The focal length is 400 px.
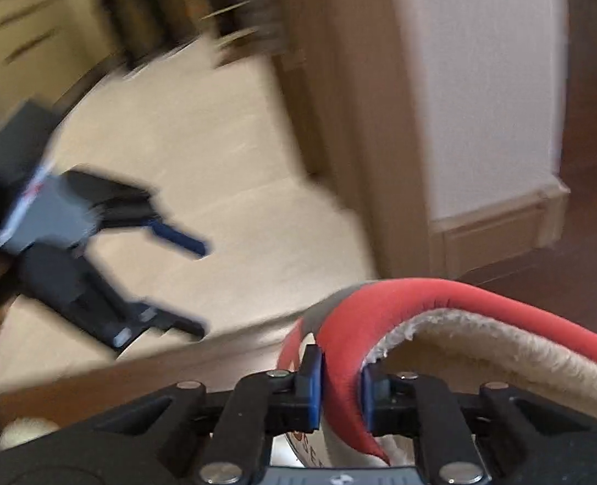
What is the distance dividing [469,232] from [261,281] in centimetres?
24.8

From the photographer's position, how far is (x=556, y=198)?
0.37 metres

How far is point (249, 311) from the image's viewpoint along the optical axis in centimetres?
46.9

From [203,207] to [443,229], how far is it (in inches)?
15.83

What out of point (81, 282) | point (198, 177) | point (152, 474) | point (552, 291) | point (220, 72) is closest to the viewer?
point (152, 474)

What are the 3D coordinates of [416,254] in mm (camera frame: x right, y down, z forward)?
(119, 11, 403)

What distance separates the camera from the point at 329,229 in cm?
52.3

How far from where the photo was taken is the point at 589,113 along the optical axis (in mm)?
554

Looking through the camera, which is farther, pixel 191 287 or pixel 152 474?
pixel 191 287

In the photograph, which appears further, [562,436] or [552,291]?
[552,291]

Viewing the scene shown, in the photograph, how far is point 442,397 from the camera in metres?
0.08

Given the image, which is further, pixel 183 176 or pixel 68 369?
pixel 183 176

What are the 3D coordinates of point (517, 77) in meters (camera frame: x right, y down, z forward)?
(0.179, -0.142, 0.290)

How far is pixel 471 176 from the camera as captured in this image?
352 mm

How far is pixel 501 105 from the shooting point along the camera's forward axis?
1.008 ft

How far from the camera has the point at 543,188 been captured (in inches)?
14.76

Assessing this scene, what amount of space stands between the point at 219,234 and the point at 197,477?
543 millimetres

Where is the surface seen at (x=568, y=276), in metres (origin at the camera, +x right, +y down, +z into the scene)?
(0.287, 0.033, 0.369)

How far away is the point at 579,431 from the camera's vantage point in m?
0.06

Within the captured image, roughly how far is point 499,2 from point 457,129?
0.382ft

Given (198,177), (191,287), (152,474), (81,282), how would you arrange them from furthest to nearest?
(198,177), (191,287), (81,282), (152,474)

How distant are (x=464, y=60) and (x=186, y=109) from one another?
87.7 cm

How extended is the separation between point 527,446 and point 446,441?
0.01m
